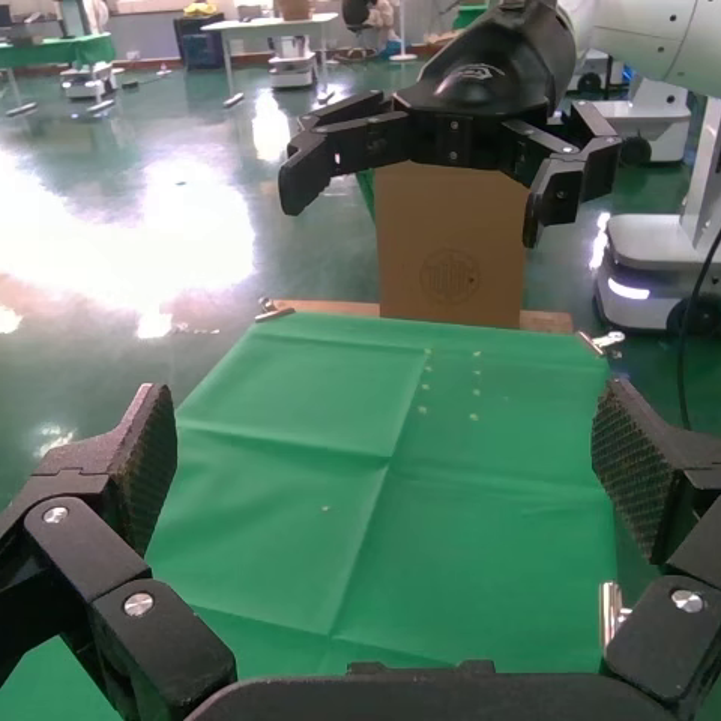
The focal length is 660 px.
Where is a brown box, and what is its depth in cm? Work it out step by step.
Pixel: (448, 209)
Edge pixels: (377, 238), (524, 250)
Size in the image = sqrt((524 - 377)**2 + (250 - 238)**2) = 147 px
True size ~ 37.9 cm
Distance from the camera = focal length * true size / size in the image = 660 * 37.9 / 147 = 170.2 cm
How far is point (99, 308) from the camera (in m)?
2.600
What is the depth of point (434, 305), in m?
1.808
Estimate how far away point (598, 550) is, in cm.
70.7
